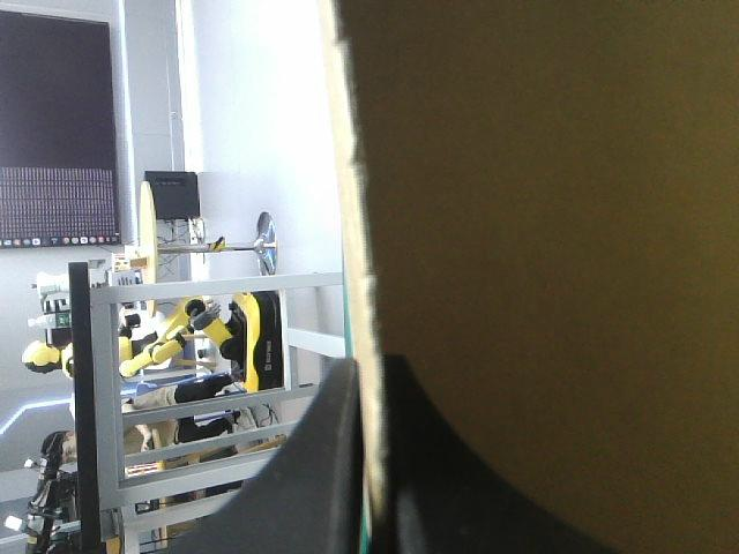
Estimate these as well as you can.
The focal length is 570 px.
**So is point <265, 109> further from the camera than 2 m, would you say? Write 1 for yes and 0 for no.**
1

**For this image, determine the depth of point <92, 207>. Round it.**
5.6 m

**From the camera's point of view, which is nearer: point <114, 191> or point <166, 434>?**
point <166, 434>

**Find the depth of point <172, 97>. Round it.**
5.6 m

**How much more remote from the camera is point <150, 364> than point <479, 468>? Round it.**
3.3 m

